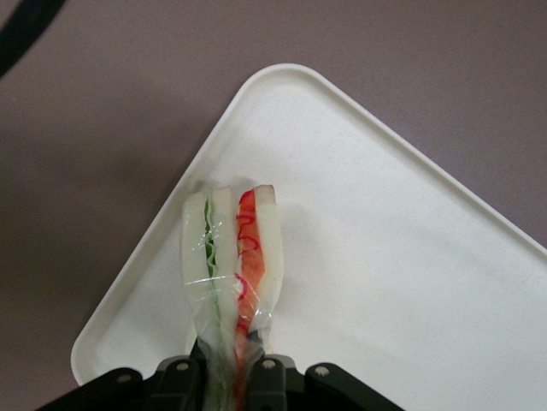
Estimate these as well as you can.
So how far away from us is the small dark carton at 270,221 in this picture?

I don't see a small dark carton.

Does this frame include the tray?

yes

